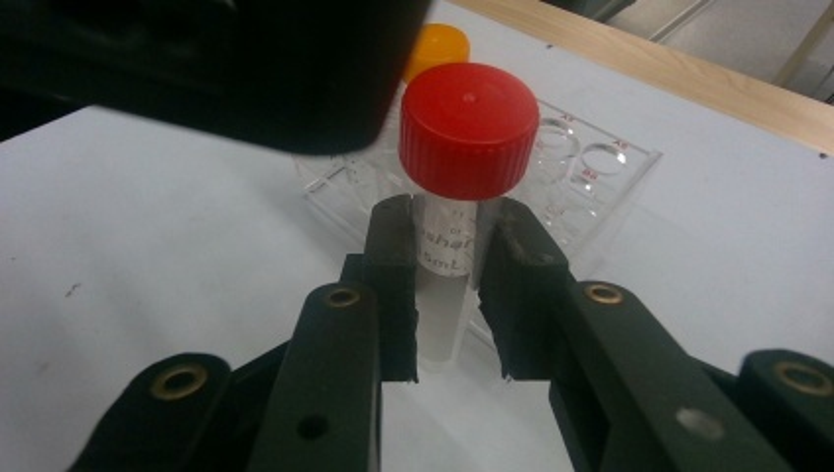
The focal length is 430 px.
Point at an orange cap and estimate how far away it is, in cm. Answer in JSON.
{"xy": [441, 48], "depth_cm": 12.4}
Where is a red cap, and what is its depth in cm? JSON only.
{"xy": [471, 109], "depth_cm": 5.6}
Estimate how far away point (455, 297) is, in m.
0.09
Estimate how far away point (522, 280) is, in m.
0.07
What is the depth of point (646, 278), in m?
0.22
